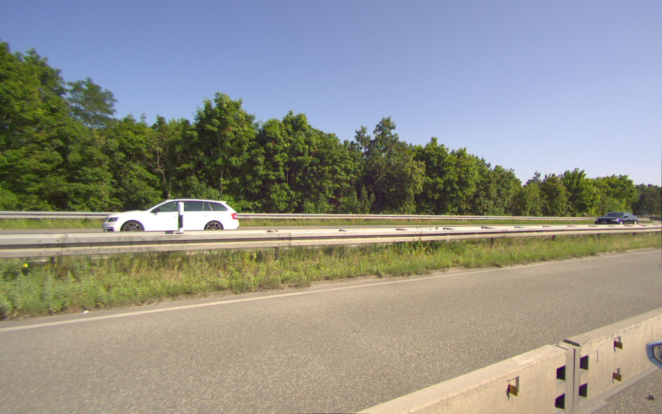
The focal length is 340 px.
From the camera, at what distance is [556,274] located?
314 inches

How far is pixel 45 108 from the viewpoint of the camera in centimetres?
1938

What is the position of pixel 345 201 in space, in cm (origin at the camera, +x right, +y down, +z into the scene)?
(114, -70, 3095)

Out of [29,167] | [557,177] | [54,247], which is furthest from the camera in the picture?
[557,177]

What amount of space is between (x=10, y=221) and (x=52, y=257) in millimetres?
13802

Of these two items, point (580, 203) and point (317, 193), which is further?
point (580, 203)

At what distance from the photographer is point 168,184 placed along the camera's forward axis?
24.7m

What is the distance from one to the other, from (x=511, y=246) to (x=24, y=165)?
24614 millimetres

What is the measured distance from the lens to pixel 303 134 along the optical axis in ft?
91.3

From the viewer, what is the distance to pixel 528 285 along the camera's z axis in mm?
6648

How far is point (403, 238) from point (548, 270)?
358 cm

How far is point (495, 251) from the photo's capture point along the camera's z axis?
9.98 metres

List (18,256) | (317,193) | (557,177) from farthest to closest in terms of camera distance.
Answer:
1. (557,177)
2. (317,193)
3. (18,256)

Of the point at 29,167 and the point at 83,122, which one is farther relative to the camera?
the point at 83,122

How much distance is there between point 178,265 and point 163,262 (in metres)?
0.33

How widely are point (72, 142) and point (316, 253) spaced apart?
80.4ft

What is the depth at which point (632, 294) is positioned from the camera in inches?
243

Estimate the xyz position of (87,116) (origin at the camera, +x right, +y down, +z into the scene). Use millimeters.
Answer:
(-17502, -6389, 24145)

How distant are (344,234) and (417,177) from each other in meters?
25.4

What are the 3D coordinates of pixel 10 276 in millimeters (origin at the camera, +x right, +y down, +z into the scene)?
(-5282, 1051, 5556)

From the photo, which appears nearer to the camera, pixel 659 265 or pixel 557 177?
pixel 659 265

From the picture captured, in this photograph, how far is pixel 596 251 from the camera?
12.4m

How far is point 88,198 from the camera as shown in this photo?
21.0 m
